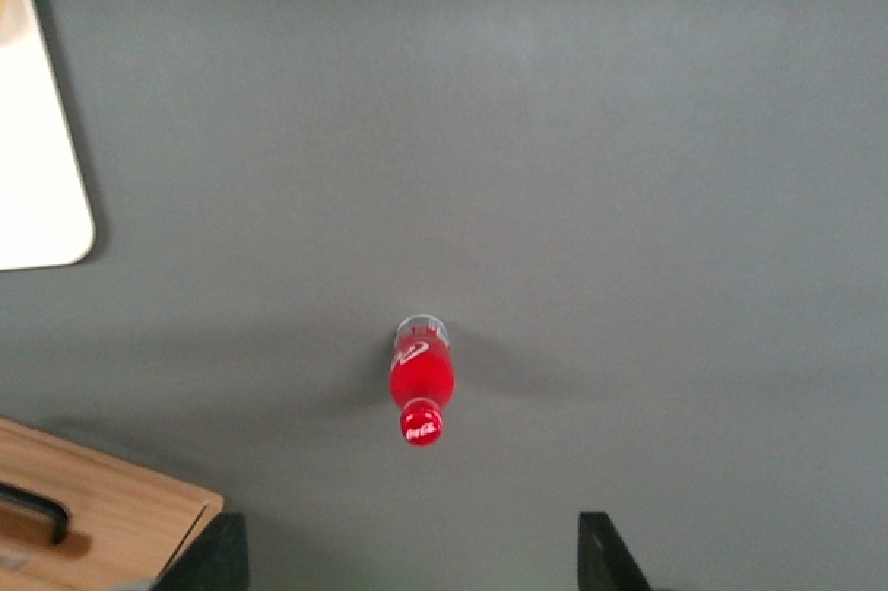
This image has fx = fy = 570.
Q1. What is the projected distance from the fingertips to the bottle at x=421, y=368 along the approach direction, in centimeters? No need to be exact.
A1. 27

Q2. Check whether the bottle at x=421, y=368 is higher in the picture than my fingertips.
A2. yes

